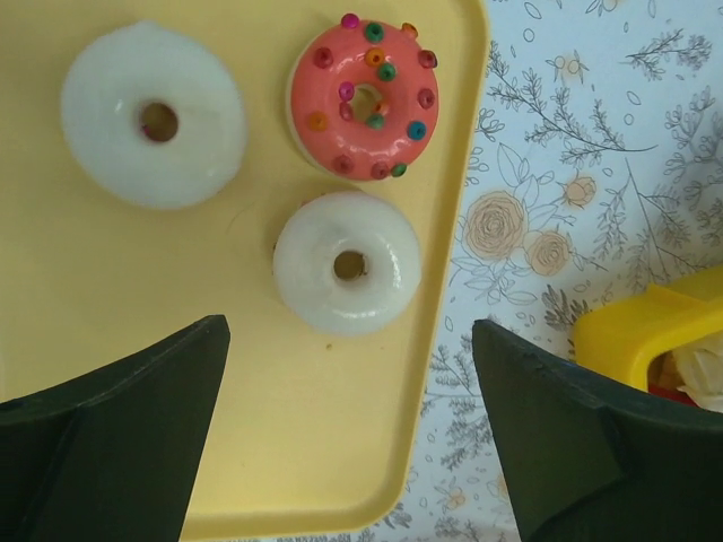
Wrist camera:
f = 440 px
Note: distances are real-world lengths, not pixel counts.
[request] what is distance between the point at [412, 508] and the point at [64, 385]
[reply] ~259 mm
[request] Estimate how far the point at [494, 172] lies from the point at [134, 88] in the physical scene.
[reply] ~176 mm
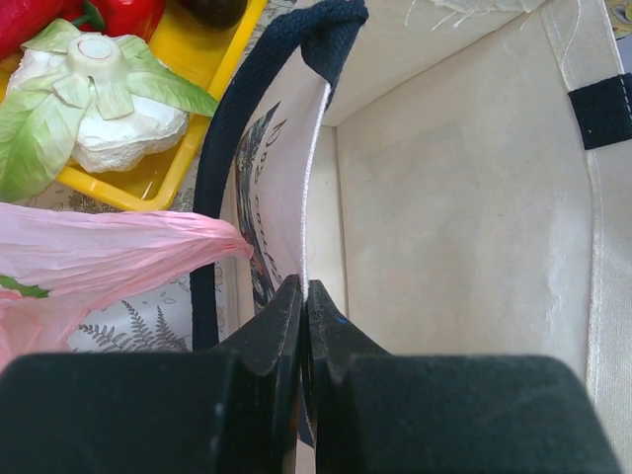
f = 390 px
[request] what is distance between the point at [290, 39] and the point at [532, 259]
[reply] ~209 mm
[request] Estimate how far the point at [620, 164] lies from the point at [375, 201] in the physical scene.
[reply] ~184 mm
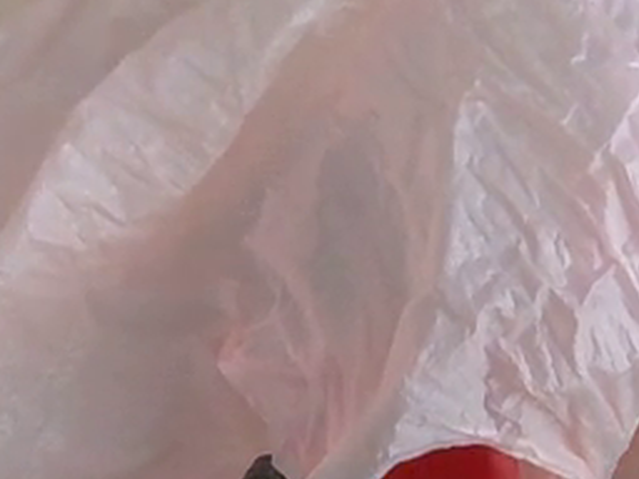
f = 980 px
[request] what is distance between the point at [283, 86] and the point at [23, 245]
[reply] ~47 mm
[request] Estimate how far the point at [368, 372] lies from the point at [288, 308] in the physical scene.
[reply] ~18 mm
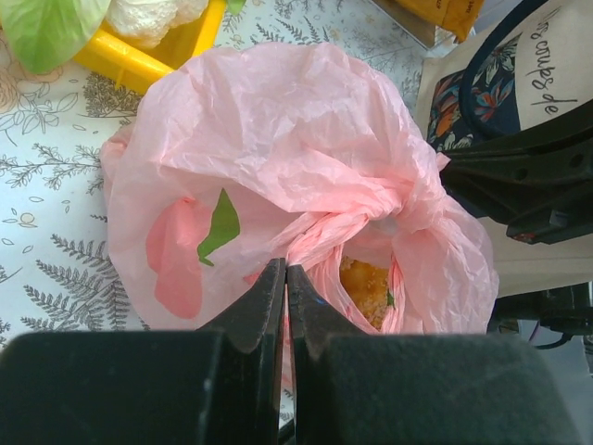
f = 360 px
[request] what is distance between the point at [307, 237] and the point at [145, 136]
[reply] ~95 mm
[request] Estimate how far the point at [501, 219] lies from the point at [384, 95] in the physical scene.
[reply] ~141 mm
